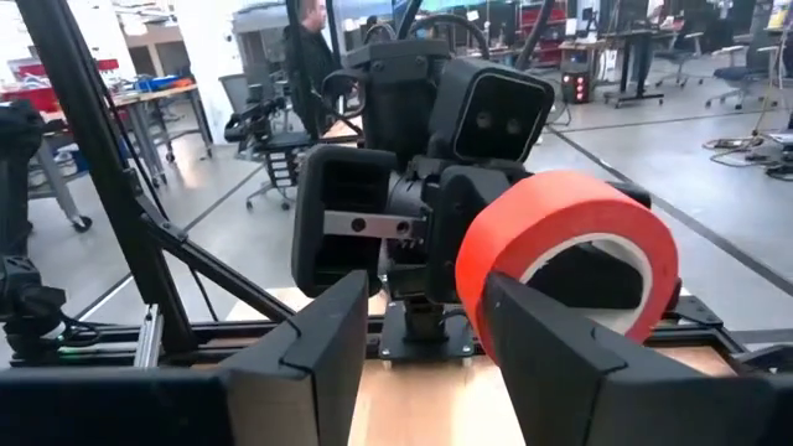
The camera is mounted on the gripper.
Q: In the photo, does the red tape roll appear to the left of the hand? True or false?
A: false
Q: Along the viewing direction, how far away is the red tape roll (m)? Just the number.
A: 0.100
